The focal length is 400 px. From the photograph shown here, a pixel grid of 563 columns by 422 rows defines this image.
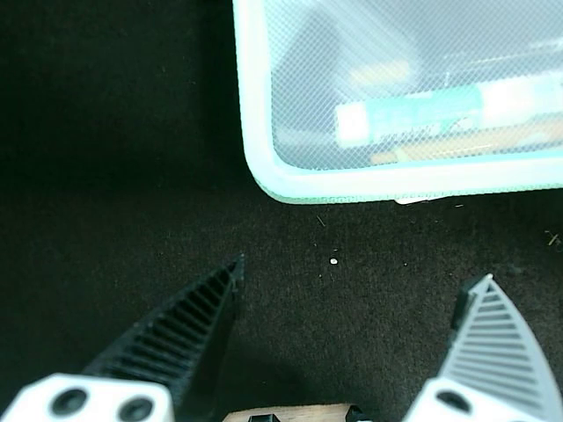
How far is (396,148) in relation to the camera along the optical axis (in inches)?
6.98

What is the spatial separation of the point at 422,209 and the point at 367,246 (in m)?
0.03

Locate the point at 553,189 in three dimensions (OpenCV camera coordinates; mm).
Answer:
(129, -7, 184)

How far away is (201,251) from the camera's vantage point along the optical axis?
0.20 meters

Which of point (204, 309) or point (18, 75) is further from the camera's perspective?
point (18, 75)

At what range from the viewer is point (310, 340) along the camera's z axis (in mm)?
204

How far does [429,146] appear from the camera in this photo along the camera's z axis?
0.18 metres

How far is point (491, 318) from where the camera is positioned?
96 mm

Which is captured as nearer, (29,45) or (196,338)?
(196,338)

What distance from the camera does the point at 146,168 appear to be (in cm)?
18.6

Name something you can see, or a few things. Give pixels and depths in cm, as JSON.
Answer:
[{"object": "stationery", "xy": [440, 119], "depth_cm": 17.4}]

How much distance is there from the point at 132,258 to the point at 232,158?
70 millimetres

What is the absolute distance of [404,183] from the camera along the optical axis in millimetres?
153

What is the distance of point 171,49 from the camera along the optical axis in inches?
6.85

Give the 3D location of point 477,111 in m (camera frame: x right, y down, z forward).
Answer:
(0.088, -0.040, 0.172)

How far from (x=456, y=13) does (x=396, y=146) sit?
0.06 metres

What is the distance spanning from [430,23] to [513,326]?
12.8cm

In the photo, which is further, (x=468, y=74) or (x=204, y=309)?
(x=468, y=74)
